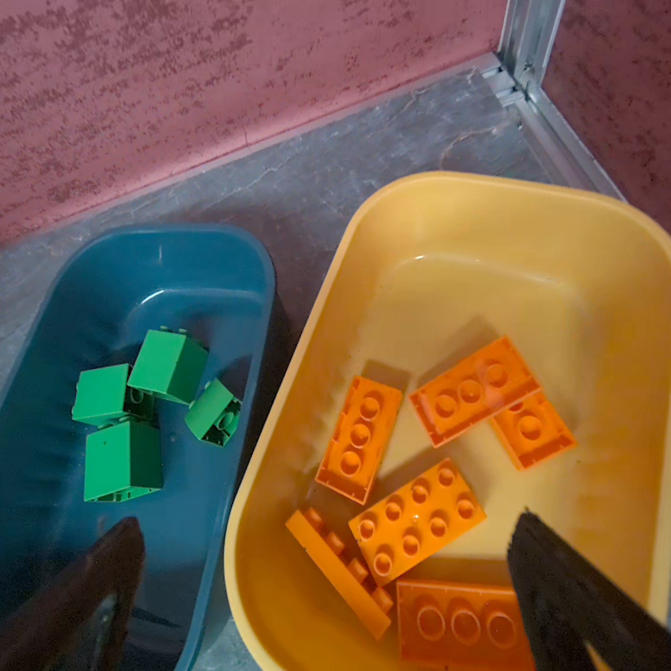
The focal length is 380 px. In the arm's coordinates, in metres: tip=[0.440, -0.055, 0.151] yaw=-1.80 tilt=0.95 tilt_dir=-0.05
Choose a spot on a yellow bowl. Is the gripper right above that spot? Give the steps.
Yellow bowl: at (471, 259)
Spot straight below the gripper: (371, 532)
Offset right in the picture ≈ 0.076 m
Offset up in the picture ≈ 0.153 m
Picture right, in the arm's axes = (cos(yaw), sin(yaw)) = (cos(-1.80), sin(-1.80)) = (-0.227, -0.974)
Picture up, in the arm's axes = (-sin(yaw), cos(yaw)) = (0.974, -0.227)
Move = offset right · picture right + offset up · picture up = 0.076 · (-0.227, -0.974) + 0.153 · (0.974, -0.227) = (0.132, -0.109) m
New position = tip + move = (0.440, -0.055) + (0.132, -0.109) = (0.572, -0.164) m
Length of the move = √(0.132² + (-0.109)²) = 0.171 m
Lined up (within 0.02 m)? 0.171 ≥ 0.02, so no
